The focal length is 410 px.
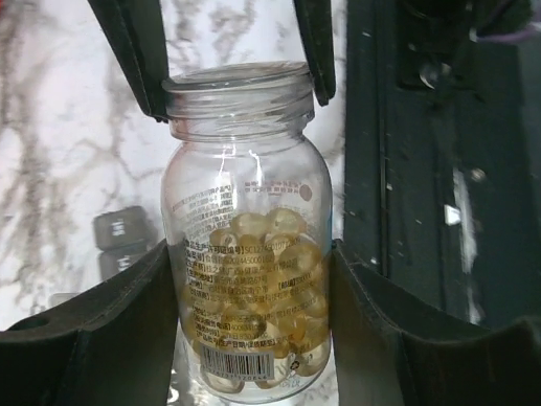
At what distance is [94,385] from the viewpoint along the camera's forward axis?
0.075 m

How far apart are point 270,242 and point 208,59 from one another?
31.8cm

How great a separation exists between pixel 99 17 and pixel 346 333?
0.307 feet

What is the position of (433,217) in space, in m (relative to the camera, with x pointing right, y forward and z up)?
(0.134, 0.335, -0.012)

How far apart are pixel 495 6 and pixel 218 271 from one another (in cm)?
43.4

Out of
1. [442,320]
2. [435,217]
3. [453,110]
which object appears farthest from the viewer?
[453,110]

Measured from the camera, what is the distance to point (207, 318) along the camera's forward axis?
0.376 feet

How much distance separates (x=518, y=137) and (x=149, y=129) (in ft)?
1.065

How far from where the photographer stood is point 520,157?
1.142ft

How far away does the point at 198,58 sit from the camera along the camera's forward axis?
0.384m

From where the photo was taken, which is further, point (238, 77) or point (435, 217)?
point (435, 217)

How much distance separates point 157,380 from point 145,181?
254mm

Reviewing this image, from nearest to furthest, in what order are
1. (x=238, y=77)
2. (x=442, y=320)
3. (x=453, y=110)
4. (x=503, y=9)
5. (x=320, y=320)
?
(x=442, y=320), (x=238, y=77), (x=320, y=320), (x=453, y=110), (x=503, y=9)

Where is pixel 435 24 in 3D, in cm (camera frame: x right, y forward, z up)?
(15.8, 38.4, 17.0)

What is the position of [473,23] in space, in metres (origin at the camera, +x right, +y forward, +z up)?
(0.197, 0.389, 0.174)

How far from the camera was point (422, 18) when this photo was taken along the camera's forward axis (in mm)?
388

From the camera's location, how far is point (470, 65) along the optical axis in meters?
0.374

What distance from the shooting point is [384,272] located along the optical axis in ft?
1.068

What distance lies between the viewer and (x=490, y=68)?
37.6cm

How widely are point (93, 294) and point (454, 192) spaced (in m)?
0.315

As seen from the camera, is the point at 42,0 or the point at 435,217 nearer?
the point at 435,217

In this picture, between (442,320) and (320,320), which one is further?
(320,320)

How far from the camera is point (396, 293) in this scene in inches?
3.71
